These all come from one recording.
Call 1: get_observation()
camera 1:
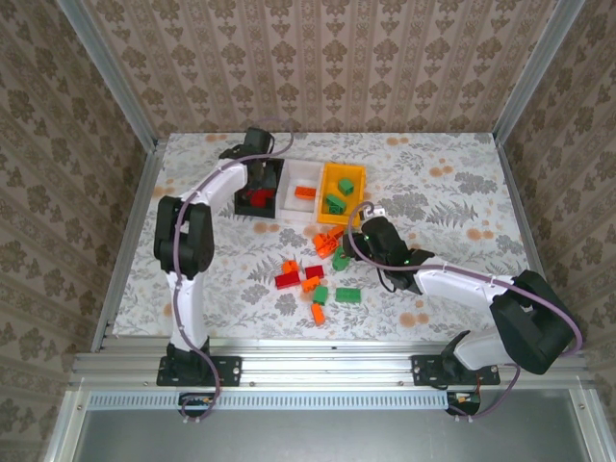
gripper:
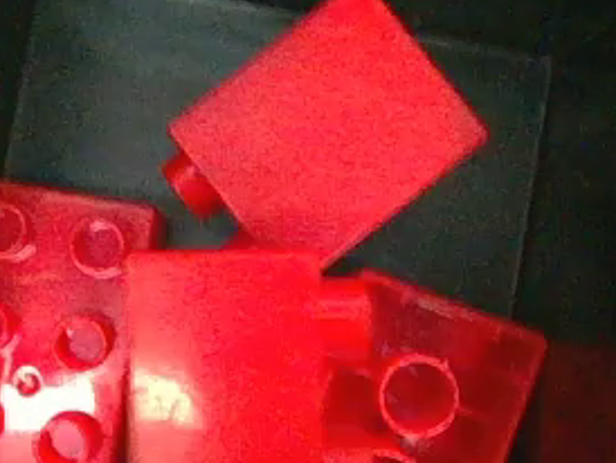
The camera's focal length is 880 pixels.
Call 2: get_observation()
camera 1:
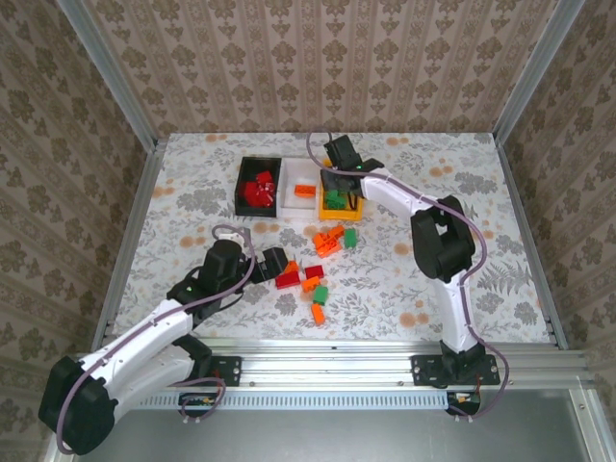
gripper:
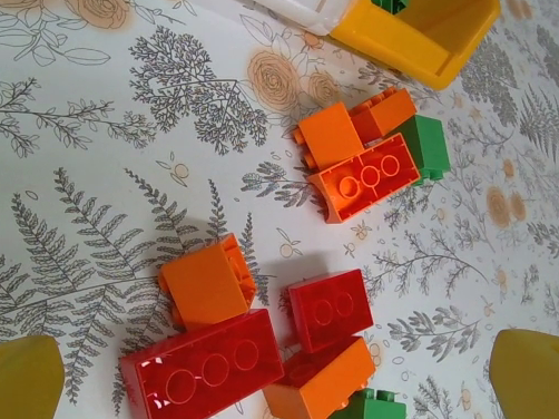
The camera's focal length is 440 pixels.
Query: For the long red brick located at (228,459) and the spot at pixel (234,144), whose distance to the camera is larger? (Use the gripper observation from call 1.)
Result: The spot at pixel (234,144), I'd say.
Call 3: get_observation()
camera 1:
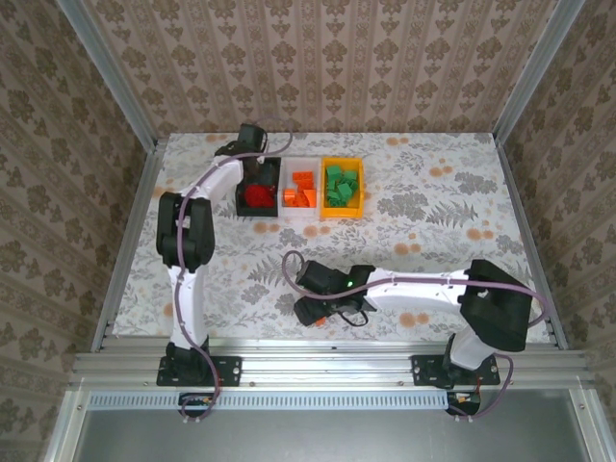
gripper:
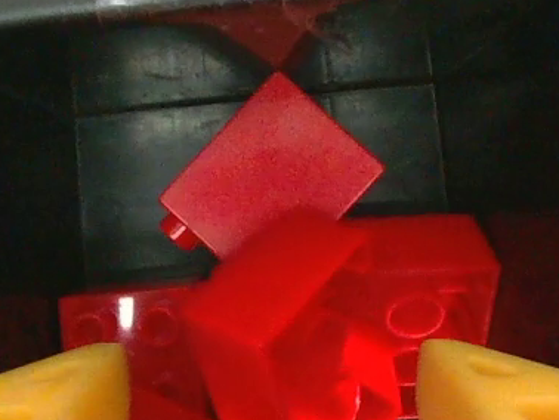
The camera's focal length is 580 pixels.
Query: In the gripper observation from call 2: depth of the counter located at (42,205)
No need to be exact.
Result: Approximately 0.17 m.
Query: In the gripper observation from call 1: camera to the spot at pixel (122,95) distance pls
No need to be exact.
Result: The camera is 0.16 m from the spot at pixel (122,95).
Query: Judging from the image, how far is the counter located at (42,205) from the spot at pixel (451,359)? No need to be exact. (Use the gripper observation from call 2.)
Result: Roughly 0.28 m in a straight line.
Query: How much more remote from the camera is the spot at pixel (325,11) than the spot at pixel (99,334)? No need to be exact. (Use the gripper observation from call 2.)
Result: About 0.07 m.
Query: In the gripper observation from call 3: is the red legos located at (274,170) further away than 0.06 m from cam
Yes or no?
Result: yes
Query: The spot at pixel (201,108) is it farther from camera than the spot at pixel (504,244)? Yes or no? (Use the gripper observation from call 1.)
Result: no
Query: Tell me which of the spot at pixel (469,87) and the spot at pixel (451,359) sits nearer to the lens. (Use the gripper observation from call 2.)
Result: Pretty sure it's the spot at pixel (451,359).
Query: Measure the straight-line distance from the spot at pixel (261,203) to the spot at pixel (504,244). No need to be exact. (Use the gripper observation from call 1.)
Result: 0.06 m or so.
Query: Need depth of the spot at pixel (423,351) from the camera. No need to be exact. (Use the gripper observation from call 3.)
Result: It's 0.10 m away.
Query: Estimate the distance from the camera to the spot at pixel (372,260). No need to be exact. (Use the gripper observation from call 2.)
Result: 0.29 m or so.
